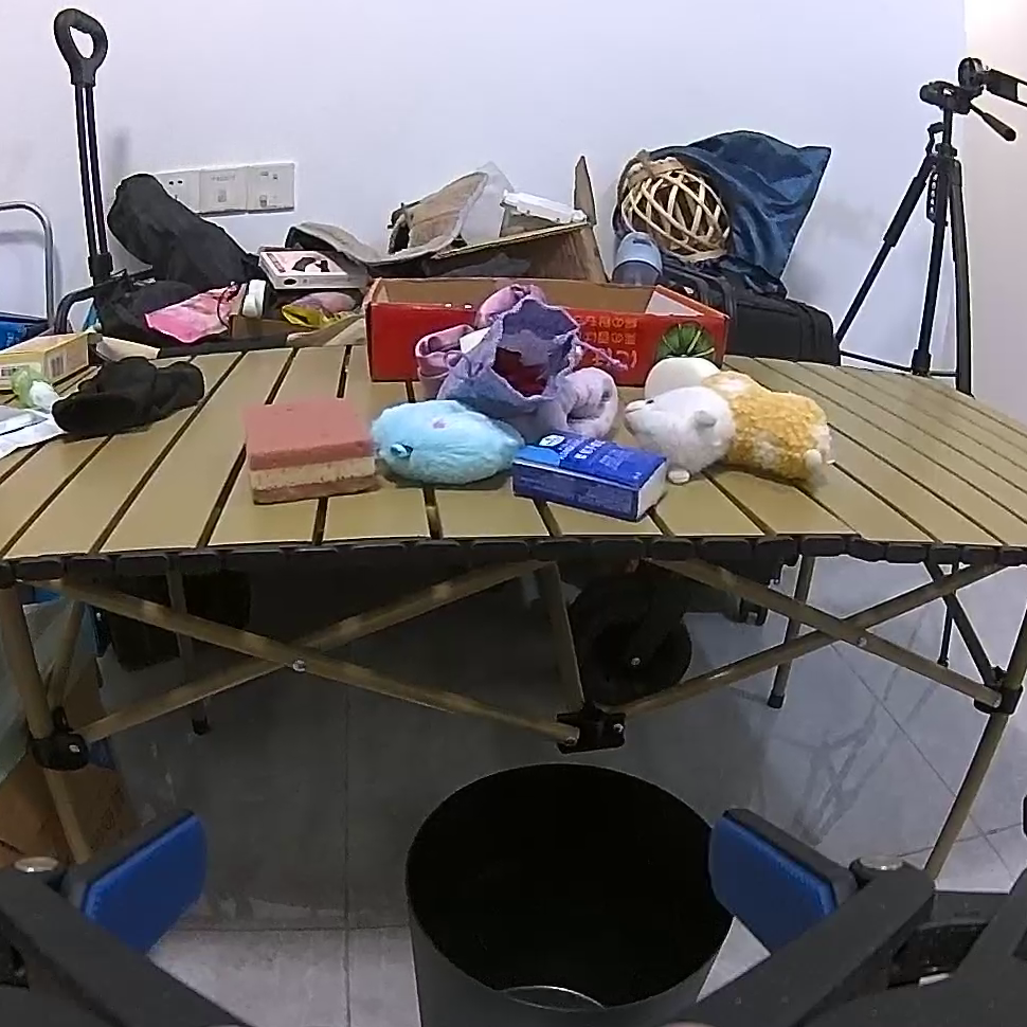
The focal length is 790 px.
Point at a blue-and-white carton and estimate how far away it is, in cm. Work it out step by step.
Location: (588, 474)
Endpoints: (514, 458), (662, 492)
Size in pixels = √((662 − 514)² + (492 − 458)²) = 152 px
Physical size ≈ 8.4 cm
Depth = focal length × physical size / size in pixels = 790 × 8.4 / 152 = 43.7 cm
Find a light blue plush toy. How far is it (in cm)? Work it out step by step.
Location: (445, 439)
Endpoints: (374, 443), (524, 443)
Size in pixels = 524 − 374 = 150 px
Physical size ≈ 8.9 cm
Depth = focal length × physical size / size in pixels = 790 × 8.9 / 150 = 46.9 cm
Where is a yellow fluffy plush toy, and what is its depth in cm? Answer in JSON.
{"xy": [773, 429], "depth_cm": 47.2}
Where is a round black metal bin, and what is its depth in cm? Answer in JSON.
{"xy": [561, 893], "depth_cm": 63.4}
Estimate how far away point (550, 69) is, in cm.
118.3
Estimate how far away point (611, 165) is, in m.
1.282
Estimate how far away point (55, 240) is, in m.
1.222
